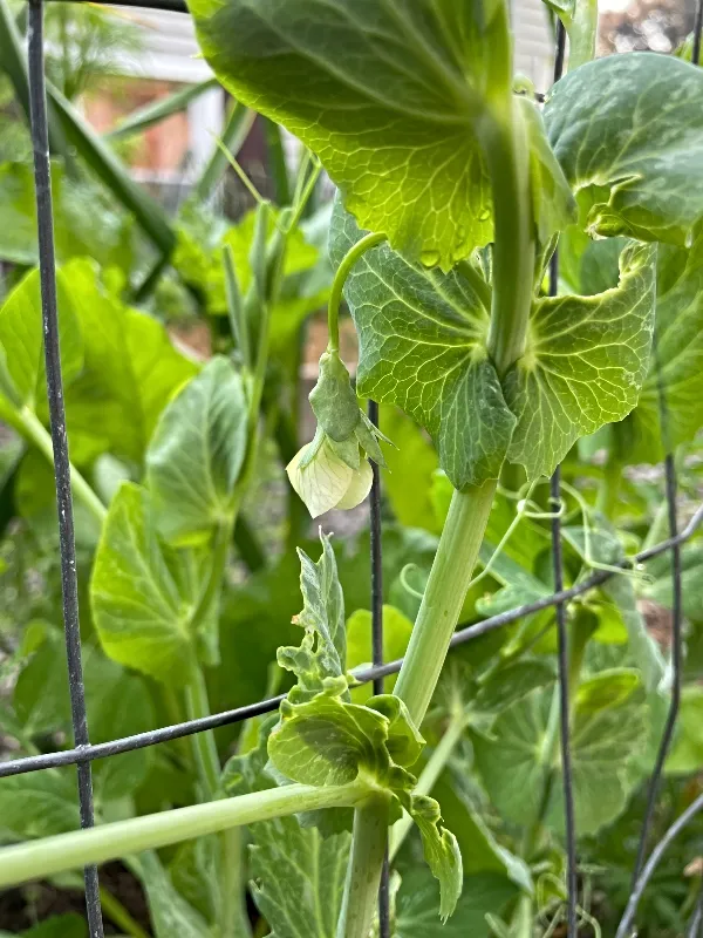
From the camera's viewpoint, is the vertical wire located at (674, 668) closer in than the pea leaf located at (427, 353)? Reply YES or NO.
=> NO
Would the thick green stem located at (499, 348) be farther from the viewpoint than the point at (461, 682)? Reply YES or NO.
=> NO
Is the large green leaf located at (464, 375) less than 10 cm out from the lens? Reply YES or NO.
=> NO
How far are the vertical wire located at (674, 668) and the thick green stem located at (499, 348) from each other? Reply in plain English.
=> As the crow flies, the vertical wire located at (674, 668) to the thick green stem located at (499, 348) is 168 mm.
